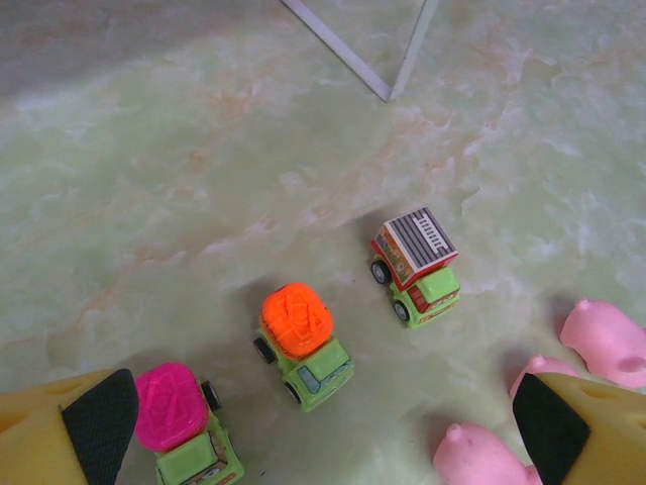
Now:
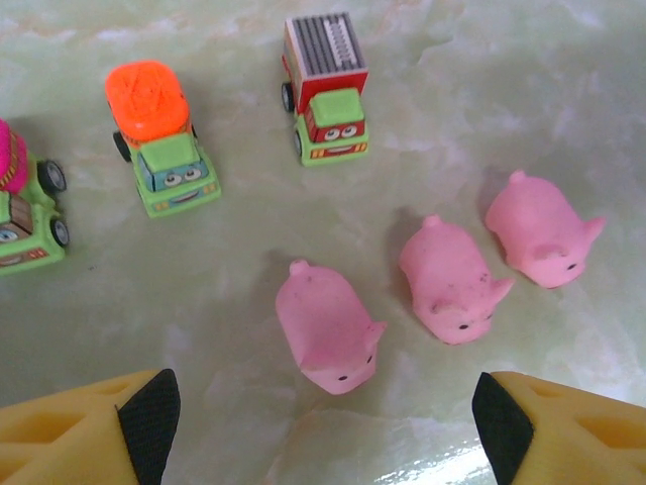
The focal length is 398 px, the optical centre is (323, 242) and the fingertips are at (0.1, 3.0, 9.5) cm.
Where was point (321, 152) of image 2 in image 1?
[427, 317]
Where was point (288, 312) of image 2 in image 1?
[462, 477]
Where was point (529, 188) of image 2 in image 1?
[597, 313]
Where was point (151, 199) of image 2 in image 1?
[312, 399]
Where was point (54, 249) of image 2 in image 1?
[239, 468]
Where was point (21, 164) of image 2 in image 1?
[204, 400]
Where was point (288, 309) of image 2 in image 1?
[462, 474]
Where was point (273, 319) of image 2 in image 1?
[433, 475]
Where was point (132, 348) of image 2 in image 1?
out of view
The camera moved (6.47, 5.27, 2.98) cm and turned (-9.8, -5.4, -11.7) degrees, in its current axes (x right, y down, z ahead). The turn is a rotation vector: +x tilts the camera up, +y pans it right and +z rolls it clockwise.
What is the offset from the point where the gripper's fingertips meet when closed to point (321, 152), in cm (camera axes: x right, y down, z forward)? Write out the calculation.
In image 1: (427, 317)
Lens distortion: small
With the camera's turn undone = (427, 317) rotated by (9.8, 5.4, 11.7) degrees = (454, 273)
Shift in x = 454 - 321 = 133 px
Pixels from centre = 454 - 323 = 131 px
Depth = (focal length * move right - pixels from centre * move ahead) / shift = (398 * 6.47 - 131 * 2.98) / 133 = (2575.06 - 390.38) / 133 = 2184.68 / 133 = 16.4 cm
Right of the camera = (x - centre x) * depth / focal length = (321 - 323) * 16.4 / 398 = -0.1 cm
Down from the camera = (y - centre y) * depth / focal length = (152 - 242) * 16.4 / 398 = -3.7 cm
Offset = (right, down, depth) - fingertips = (-0.1, -3.7, 16.4) - (0.1, 3.0, 9.5) = (-0.2, -6.7, 6.9) cm
Between the fingers? no
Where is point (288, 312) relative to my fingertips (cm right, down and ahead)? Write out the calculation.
In image 1: (462, 477)
Lens distortion: small
With the camera's turn undone = (462, 477) rotated by (9.8, 5.4, 11.7) degrees = (449, 424)
Shift in x = 449 - 288 = 161 px
Pixels from centre = 449 - 323 = 126 px
Depth = (focal length * move right - pixels from centre * move ahead) / shift = (398 * 6.47 - 126 * 2.98) / 161 = (2575.06 - 375.48) / 161 = 2199.58 / 161 = 13.7 cm
Right of the camera = (x - centre x) * depth / focal length = (288 - 323) * 13.7 / 398 = -1.2 cm
Down from the camera = (y - centre y) * depth / focal length = (312 - 242) * 13.7 / 398 = 2.4 cm
Offset = (right, down, depth) - fingertips = (-1.2, 2.4, 13.7) - (0.1, 3.0, 9.5) = (-1.3, -0.6, 4.2) cm
Between the fingers? no
